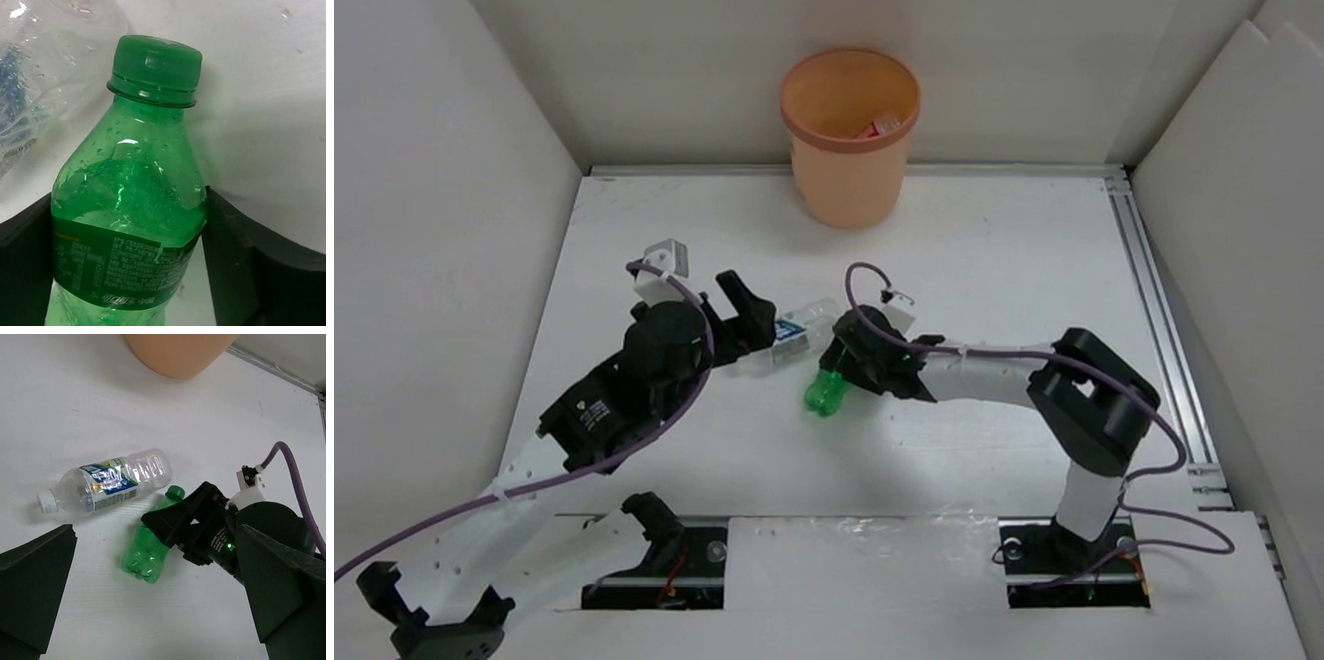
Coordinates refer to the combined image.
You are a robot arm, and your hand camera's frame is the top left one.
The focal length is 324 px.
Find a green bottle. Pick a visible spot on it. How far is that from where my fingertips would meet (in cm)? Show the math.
Where the fingertips would meet: pixel (133, 196), depth ≈ 14.9 cm
Green bottle: pixel (126, 226), depth ≈ 10.5 cm
Ahead = object depth - fingertip depth = 10.5 - 14.9 = -4.4 cm
Right of the fingertips ≈ 0.0 cm
Down from the fingertips ≈ 0.4 cm
Distance = sqrt(ahead^2 + right^2 + down^2) = sqrt((-4.4)^2 + 0.0^2 + 0.4^2) = 4.4 cm
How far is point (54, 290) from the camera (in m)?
0.127
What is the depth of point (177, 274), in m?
0.120
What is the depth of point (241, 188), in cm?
14.1
